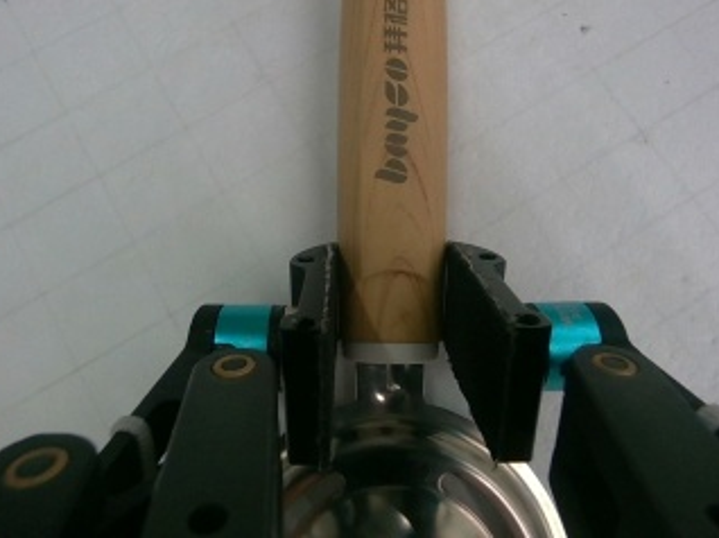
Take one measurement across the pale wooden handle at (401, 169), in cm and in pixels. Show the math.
Physical size ≈ 2.0 cm
Edge pixels: (340, 169), (446, 169)
Size in pixels = 446 - 340 = 106 px
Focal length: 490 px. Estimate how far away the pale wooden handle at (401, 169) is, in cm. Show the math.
Depth = focal length · physical size / size in pixels = 490 · 2.0 / 106 = 9.2 cm
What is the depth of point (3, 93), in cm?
12.4
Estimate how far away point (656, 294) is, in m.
0.112
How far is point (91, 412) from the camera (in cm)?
10.9
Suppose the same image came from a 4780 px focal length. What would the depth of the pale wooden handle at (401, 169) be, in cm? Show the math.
Depth = focal length · physical size / size in pixels = 4780 · 2.0 / 106 = 90.2 cm
